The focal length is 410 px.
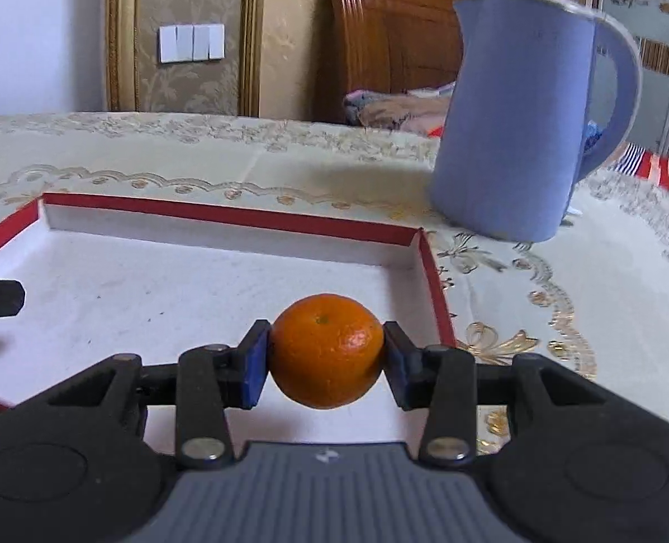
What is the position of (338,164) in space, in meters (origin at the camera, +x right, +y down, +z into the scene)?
(0.006, -0.126, 0.485)

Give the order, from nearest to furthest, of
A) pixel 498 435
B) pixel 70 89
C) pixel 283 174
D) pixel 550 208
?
pixel 498 435
pixel 550 208
pixel 283 174
pixel 70 89

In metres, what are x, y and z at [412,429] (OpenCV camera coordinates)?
(0.039, 0.081, 0.200)

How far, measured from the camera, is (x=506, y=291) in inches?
11.99

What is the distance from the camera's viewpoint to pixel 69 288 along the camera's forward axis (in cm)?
25.2

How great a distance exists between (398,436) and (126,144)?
0.505 metres

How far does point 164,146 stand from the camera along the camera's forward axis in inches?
19.62

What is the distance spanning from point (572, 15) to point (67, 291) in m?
0.465

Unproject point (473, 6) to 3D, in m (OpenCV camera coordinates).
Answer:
(0.133, -0.243, 0.316)

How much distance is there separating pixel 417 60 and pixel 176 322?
1348 millimetres

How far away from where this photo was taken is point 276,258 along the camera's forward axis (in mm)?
308

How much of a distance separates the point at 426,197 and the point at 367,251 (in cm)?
16.2

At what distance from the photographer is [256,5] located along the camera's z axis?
912 mm

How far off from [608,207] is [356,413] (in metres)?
0.475

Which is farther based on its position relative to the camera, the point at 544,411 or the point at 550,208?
the point at 550,208

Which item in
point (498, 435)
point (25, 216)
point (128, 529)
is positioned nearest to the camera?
point (128, 529)

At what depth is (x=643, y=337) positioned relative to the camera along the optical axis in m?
0.265

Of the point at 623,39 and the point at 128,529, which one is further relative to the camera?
the point at 623,39

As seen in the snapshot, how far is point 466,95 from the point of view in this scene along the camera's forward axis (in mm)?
359

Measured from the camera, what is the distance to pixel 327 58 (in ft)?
3.791

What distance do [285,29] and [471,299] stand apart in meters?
1.070

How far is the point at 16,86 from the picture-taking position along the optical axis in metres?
0.700

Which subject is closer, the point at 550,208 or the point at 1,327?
the point at 1,327
